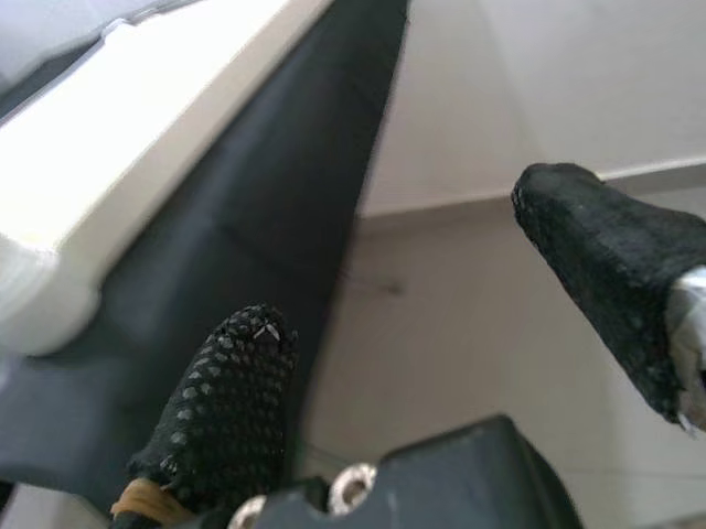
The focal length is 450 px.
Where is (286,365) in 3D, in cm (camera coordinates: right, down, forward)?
(-1.5, 2.4, 10.0)

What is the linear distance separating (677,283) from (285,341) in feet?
0.244

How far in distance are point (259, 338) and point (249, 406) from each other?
15 millimetres

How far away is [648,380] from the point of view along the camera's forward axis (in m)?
0.061

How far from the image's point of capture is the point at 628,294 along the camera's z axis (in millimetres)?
59

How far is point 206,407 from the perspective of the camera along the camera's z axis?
0.078 meters

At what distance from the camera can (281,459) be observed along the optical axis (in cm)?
8.5

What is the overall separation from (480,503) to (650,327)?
0.034m

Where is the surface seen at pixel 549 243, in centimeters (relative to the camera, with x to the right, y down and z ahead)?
(3.6, -0.3, 8.2)

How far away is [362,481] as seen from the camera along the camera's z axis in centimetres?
5.2

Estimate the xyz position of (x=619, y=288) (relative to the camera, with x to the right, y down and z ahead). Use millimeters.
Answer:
(36, 4, 60)

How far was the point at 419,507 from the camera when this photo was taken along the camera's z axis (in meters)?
0.045

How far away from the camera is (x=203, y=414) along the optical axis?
0.252ft

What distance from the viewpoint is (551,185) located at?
0.082 meters

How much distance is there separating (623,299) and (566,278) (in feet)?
0.058

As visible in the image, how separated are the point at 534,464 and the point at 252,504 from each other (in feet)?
0.123

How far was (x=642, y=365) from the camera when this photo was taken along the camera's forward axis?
61 mm
